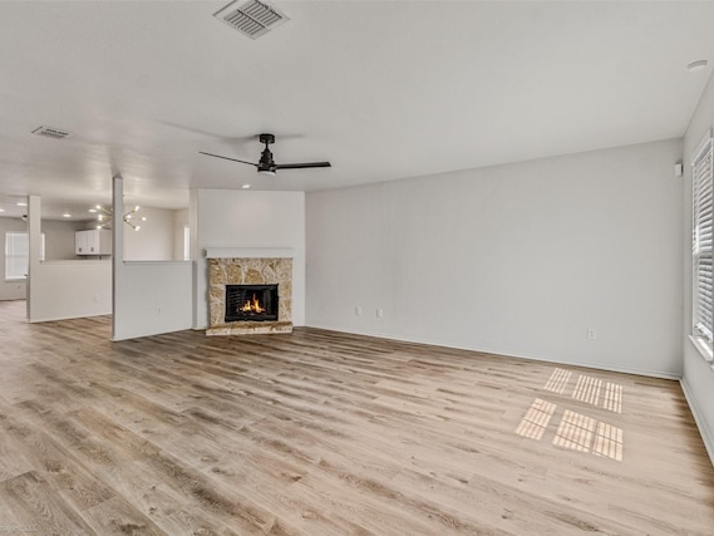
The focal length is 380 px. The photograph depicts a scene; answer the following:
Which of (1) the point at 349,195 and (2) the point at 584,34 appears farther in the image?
(1) the point at 349,195

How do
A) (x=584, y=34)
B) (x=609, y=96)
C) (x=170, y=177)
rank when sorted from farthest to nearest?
(x=170, y=177), (x=609, y=96), (x=584, y=34)

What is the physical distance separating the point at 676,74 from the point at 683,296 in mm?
2353

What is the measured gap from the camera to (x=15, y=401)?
3.44 metres

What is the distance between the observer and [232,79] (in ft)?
8.84

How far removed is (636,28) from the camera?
213 centimetres

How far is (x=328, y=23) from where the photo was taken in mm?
2050

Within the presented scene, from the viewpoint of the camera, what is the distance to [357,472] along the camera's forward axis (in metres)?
2.33

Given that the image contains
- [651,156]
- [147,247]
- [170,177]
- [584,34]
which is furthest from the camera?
[147,247]

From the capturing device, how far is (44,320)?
25.5ft

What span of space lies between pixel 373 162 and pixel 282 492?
395 centimetres

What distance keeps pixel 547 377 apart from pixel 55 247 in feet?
45.1

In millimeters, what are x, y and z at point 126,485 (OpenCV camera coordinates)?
(-1316, 1236, 2177)

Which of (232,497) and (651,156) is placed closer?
(232,497)

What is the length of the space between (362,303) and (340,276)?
631 mm

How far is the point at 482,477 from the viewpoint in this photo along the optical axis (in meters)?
2.28

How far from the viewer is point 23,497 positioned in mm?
2059

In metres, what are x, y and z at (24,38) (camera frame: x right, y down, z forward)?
(-1.89, -1.31, 2.17)

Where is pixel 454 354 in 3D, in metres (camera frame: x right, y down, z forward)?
(1.30, 1.16, 5.13)

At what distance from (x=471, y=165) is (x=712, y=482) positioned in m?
3.93

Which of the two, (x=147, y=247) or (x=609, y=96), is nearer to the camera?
(x=609, y=96)

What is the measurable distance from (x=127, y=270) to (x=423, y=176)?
4.89m

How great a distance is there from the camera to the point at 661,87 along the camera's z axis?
284cm
